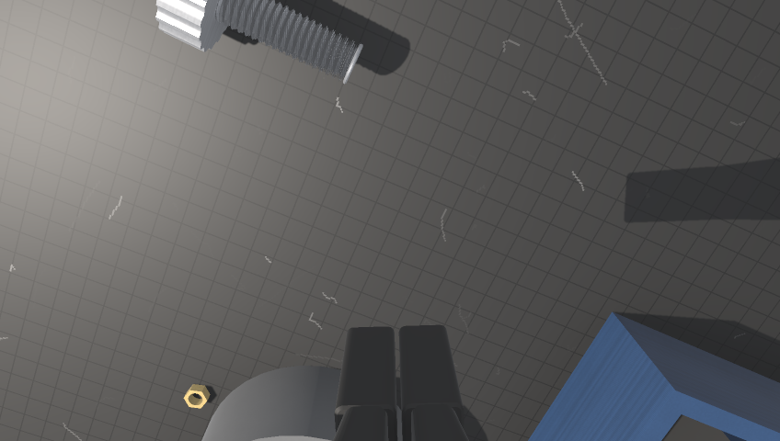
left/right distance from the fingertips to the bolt 4.5 centimeters to the left.
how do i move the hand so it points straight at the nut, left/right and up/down 9.5 centimeters to the left, then 9.5 centimeters down.
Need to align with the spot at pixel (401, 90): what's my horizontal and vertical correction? 0.3 centimeters to the right, then 5.1 centimeters up.
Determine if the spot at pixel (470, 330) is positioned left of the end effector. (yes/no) No.
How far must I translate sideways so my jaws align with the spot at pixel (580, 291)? 8.6 centimeters to the right.
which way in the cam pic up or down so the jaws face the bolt Up.
